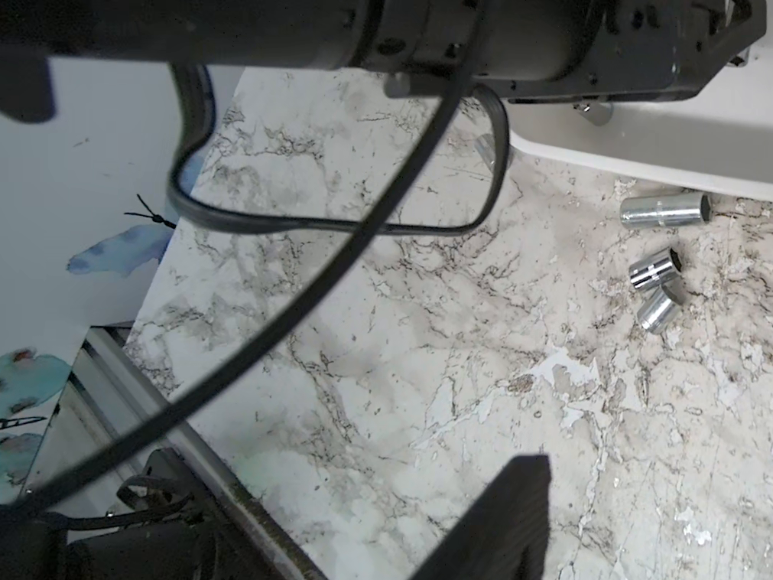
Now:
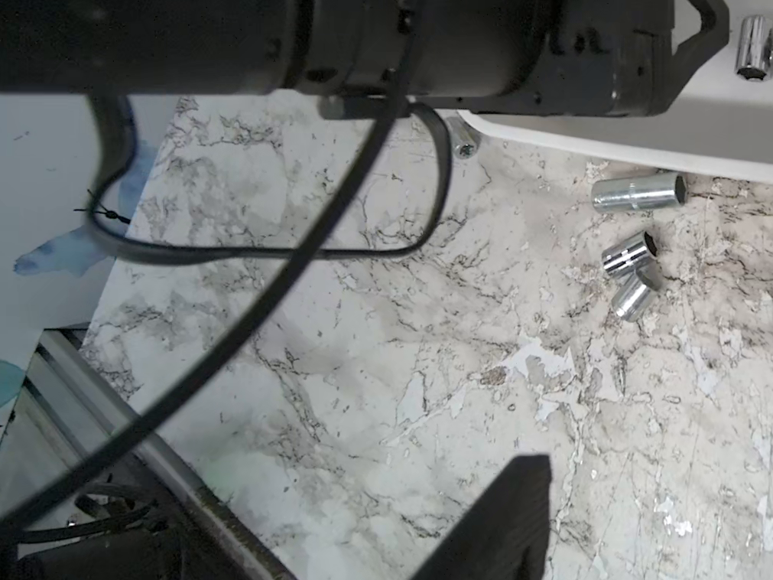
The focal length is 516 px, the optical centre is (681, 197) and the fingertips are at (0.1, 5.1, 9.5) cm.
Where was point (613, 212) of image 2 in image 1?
[640, 228]
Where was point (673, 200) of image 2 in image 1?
[698, 219]
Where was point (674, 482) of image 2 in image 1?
[695, 492]
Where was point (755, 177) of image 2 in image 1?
out of view
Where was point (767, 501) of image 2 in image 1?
out of view
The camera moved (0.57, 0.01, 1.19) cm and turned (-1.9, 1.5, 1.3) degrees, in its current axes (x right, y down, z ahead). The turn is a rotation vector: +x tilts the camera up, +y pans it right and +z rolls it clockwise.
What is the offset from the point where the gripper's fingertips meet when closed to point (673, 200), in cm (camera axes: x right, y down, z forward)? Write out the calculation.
Match in image 1: (698, 219)
Lens distortion: small, but non-square pixels can throw off triangulation
Estimated depth ~ 25.4 cm
Right of the camera = (x - centre x) * depth / focal length = (673 - 681) * 25.4 / 516 = -0.4 cm
Down from the camera = (y - centre y) * depth / focal length = (200 - 197) * 25.4 / 516 = 0.1 cm
Offset = (right, down, depth) - fingertips = (-0.4, 0.1, 25.4) - (0.1, 5.1, 9.5) = (-0.5, -5.0, 15.9) cm
Between the fingers? no
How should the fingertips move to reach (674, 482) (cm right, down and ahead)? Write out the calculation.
Match in image 1: (695, 492)
Lens distortion: small, but non-square pixels can throw off triangulation
Estimated depth ~ 23.5 cm
Right of the camera ~ -0.3 cm
Down from the camera ~ 12.1 cm
Offset = (right, down, depth) - fingertips = (-0.3, 12.1, 23.5) - (0.1, 5.1, 9.5) = (-0.4, 7.0, 14.0) cm
Between the fingers? no
